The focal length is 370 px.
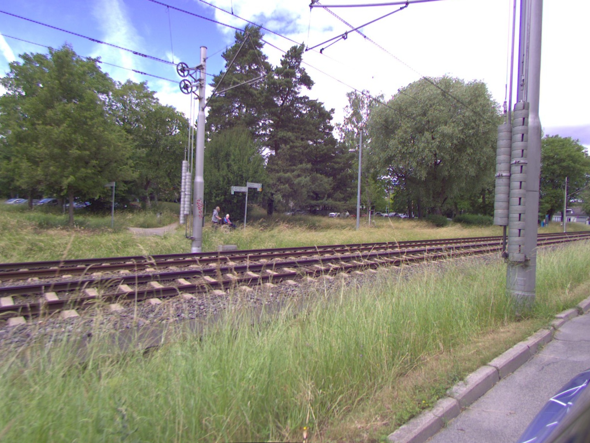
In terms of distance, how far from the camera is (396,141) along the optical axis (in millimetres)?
40266

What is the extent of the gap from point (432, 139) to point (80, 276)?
37.6m

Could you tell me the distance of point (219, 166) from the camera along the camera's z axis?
86.8 ft

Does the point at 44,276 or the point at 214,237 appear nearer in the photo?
the point at 44,276

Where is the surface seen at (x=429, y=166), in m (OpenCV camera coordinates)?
(14.12, -5.55, 39.76)

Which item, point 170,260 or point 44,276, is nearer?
point 44,276

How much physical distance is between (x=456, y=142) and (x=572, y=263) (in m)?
31.7

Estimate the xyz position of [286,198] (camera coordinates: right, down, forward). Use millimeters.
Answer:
(-732, -1834, 29692)

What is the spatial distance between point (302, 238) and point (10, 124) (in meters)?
15.8

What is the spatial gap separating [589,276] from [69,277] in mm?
12509

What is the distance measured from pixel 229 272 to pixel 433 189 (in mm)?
38628

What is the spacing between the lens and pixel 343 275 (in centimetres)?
942

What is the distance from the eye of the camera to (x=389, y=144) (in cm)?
4065

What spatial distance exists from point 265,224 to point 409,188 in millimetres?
32598

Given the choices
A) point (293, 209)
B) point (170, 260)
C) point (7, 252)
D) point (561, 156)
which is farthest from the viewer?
point (561, 156)

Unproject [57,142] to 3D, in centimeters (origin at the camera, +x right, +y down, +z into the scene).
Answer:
(-1153, -368, 1693)

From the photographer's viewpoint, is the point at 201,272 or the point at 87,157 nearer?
the point at 201,272

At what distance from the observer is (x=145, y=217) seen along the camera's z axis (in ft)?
90.7

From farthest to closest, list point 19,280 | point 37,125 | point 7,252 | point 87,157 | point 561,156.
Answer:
point 561,156 > point 87,157 > point 37,125 > point 7,252 > point 19,280

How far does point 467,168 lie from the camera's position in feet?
130

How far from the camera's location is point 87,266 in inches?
383

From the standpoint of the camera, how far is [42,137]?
658 inches

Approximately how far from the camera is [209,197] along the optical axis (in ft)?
91.9
